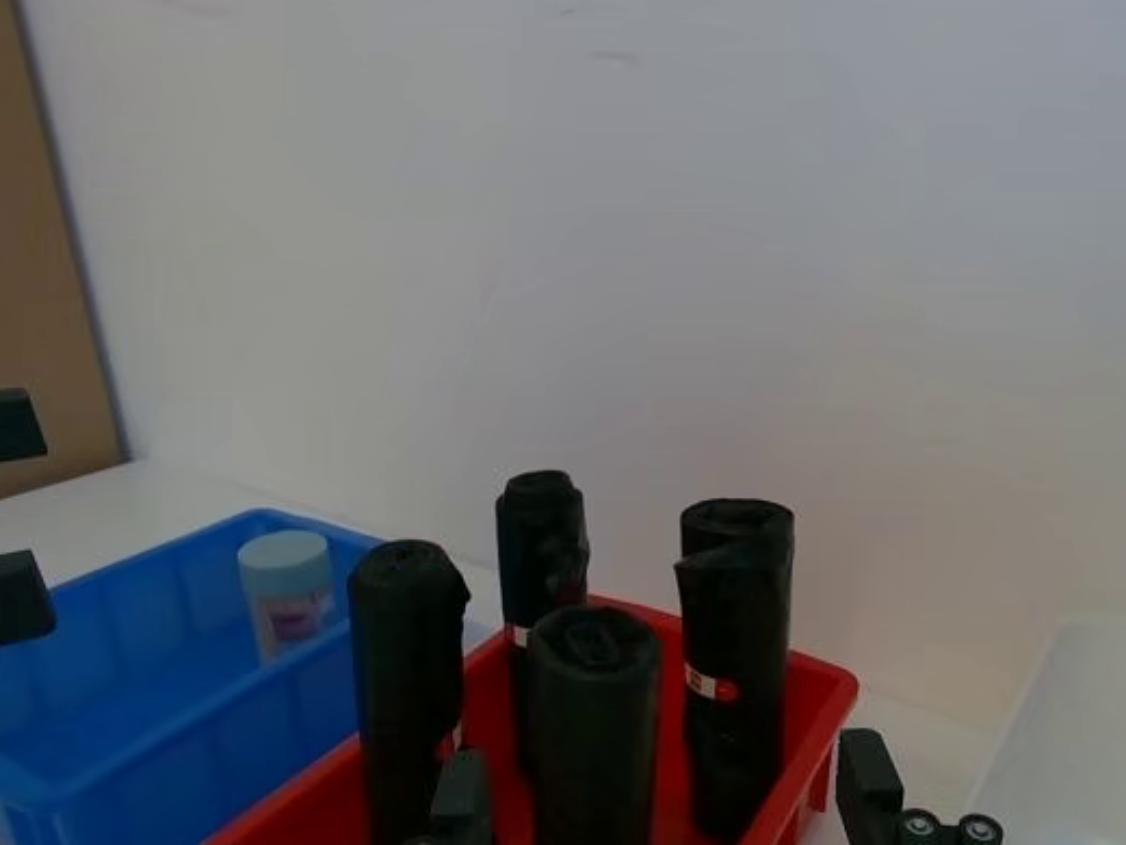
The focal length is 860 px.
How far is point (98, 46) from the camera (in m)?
0.68
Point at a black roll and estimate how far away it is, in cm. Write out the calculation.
Location: (410, 592)
Edges: (358, 697), (462, 697)
Span in the image = 462 - 358 = 104 px
Real span ≈ 3.7 cm
Depth = focal length * real span / span in the image = 860 * 3.7 / 104 = 30.6 cm
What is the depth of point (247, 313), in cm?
69.9
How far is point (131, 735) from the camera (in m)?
0.47
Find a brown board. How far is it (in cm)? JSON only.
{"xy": [24, 336], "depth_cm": 76.1}
